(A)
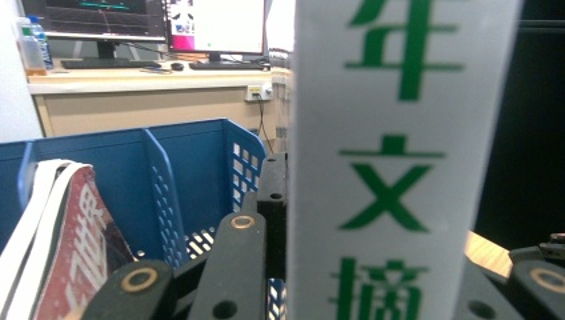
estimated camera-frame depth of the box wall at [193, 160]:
307 millimetres
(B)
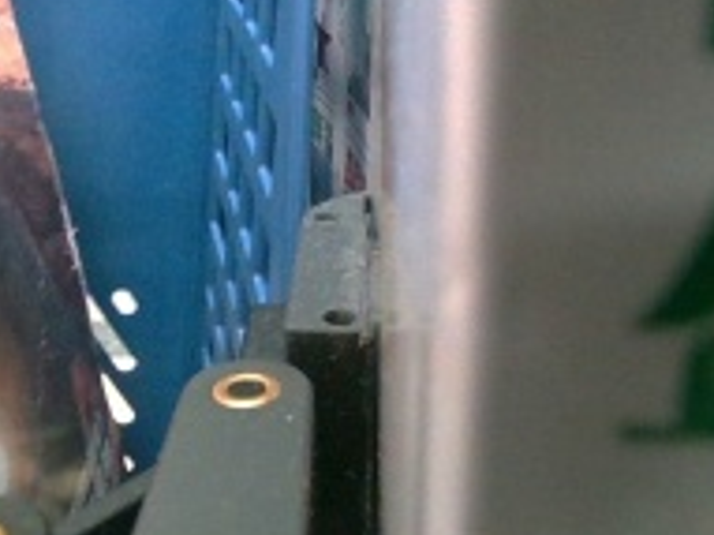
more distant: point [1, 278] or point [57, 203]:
Point [57, 203]
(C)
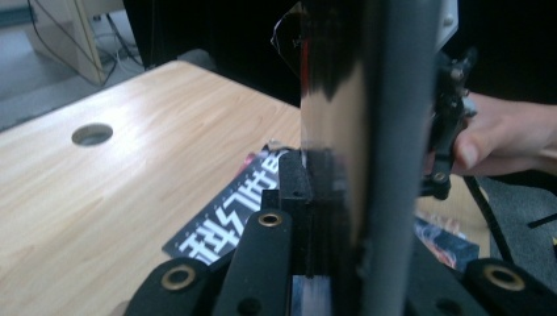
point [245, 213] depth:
292 millimetres
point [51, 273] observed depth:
252 millimetres
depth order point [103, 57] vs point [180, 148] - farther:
Point [103, 57]
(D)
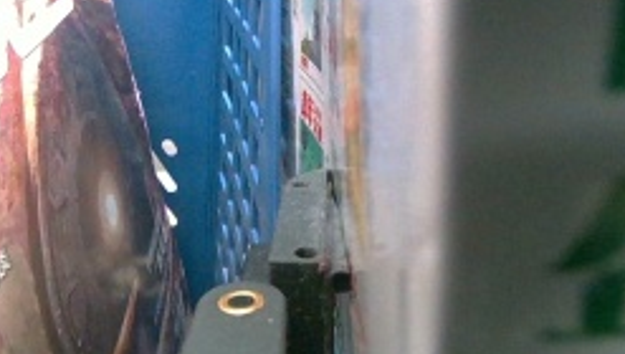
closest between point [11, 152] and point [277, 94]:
Point [11, 152]
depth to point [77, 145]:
133 millimetres
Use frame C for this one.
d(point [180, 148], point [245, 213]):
159 millimetres
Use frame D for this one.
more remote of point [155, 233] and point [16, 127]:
Point [155, 233]
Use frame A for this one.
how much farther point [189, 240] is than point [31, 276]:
218 millimetres
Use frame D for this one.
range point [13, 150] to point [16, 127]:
5 millimetres
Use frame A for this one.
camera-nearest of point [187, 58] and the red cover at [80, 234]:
The red cover at [80, 234]
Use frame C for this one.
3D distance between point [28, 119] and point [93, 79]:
381 millimetres
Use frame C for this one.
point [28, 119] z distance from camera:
1228 millimetres
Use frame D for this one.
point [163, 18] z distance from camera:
216 millimetres
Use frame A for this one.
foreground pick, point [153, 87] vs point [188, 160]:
Point [188, 160]
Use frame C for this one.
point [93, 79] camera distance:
1497 millimetres
